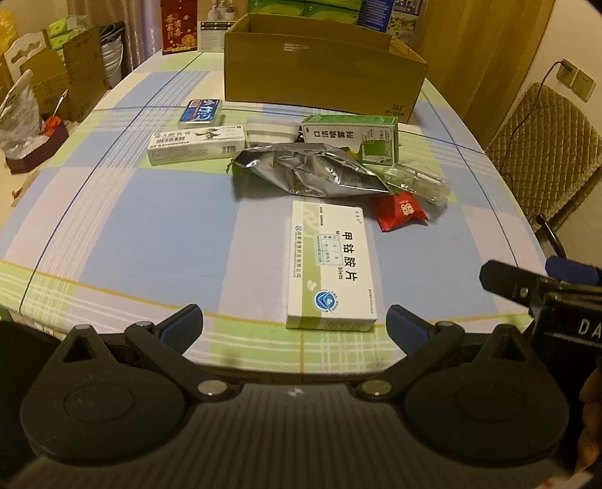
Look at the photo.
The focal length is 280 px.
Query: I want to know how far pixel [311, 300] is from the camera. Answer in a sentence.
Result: The distance from the camera to pixel [311, 300] is 215 mm.
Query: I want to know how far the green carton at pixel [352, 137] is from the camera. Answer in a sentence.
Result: The distance from the camera to the green carton at pixel [352, 137] is 300 mm.
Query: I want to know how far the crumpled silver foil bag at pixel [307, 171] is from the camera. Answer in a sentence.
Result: The distance from the camera to the crumpled silver foil bag at pixel [307, 171] is 281 mm.
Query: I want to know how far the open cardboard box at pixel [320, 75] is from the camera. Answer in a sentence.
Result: The distance from the camera to the open cardboard box at pixel [320, 75] is 377 mm.
